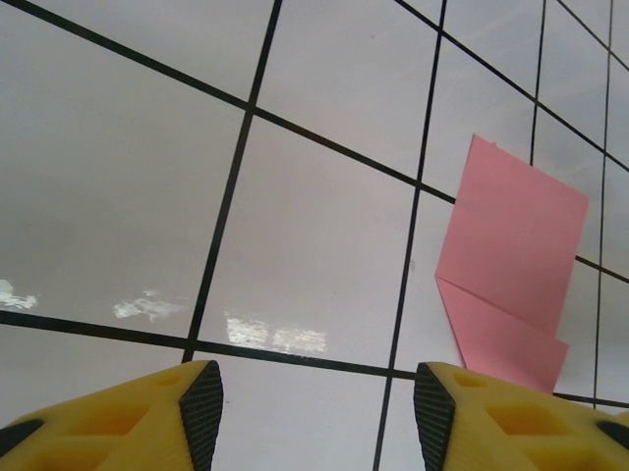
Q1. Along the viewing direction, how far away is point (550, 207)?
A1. 27.6 centimeters

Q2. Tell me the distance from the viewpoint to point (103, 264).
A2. 13.4 centimeters

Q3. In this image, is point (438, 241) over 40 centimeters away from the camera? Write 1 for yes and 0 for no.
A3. 0

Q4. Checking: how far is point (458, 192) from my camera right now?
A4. 22.8 centimeters

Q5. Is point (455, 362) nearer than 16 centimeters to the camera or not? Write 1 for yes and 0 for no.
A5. 0

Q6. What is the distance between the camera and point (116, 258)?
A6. 13.6 centimeters

